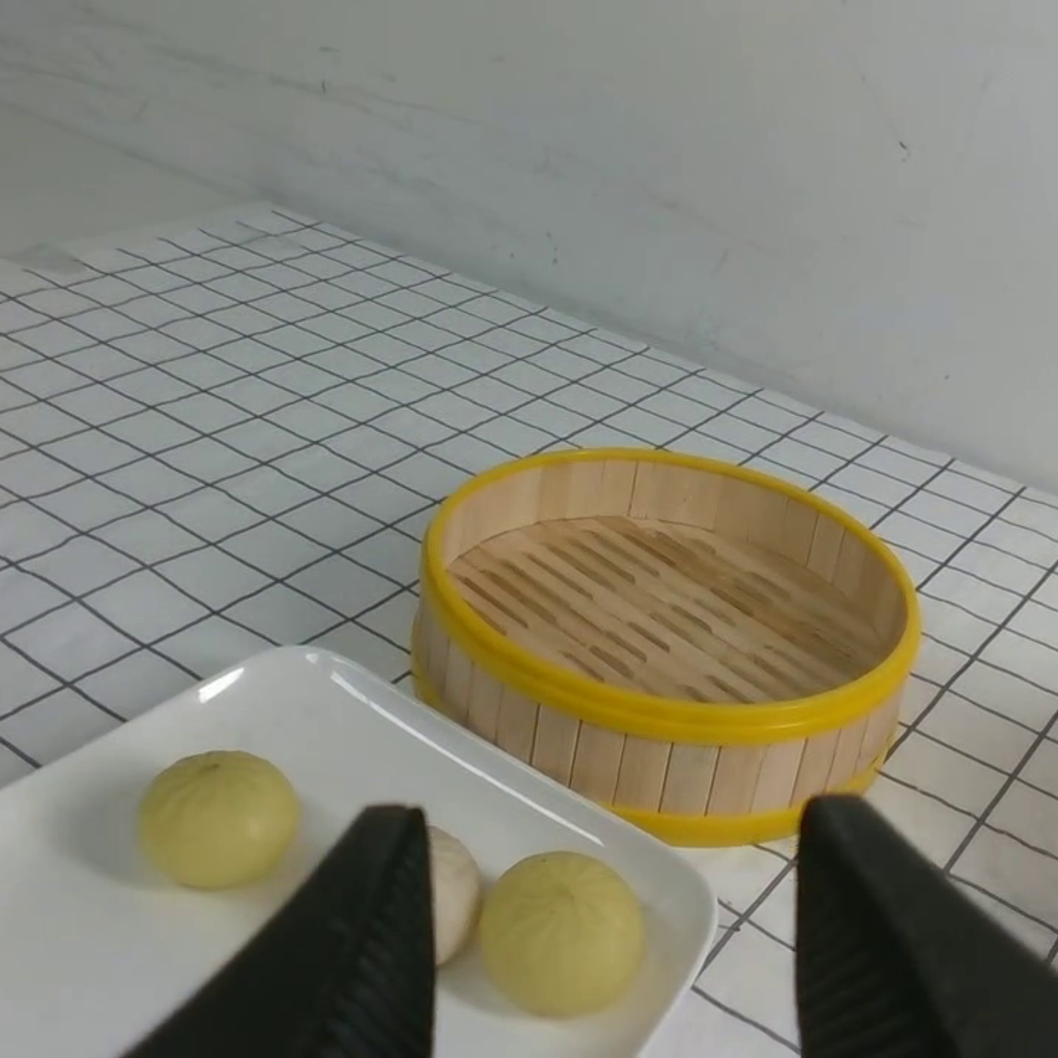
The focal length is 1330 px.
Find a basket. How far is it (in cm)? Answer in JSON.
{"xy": [670, 619], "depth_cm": 61.8}
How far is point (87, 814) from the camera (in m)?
0.500
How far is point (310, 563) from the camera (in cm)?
69.0
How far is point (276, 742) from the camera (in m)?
0.548
